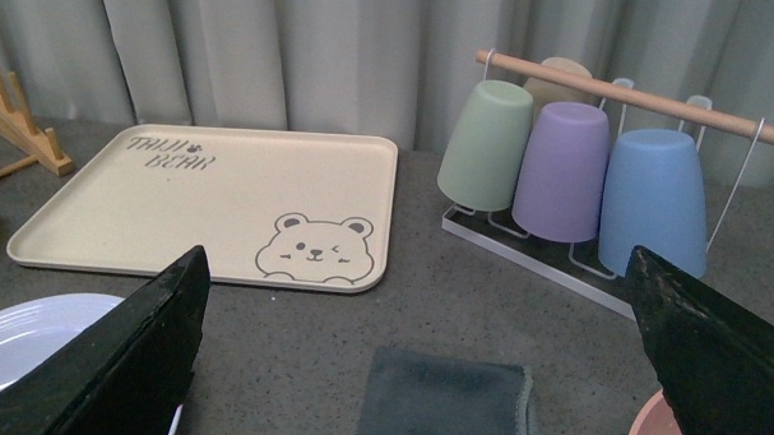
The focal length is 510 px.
The cup rack located at (574, 267): how do the jaws need to move on all three axes to get there, in cm? No need to be exact. Answer in JSON. Use signs: + is right and up and forward.

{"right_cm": 19, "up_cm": -27, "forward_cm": 28}

The grey cloth located at (426, 399): how do the jaws need to move on all three axes to get there, in cm? No need to be exact. Answer in JSON. Positive means right and up and forward.

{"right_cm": 3, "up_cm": -27, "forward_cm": 15}

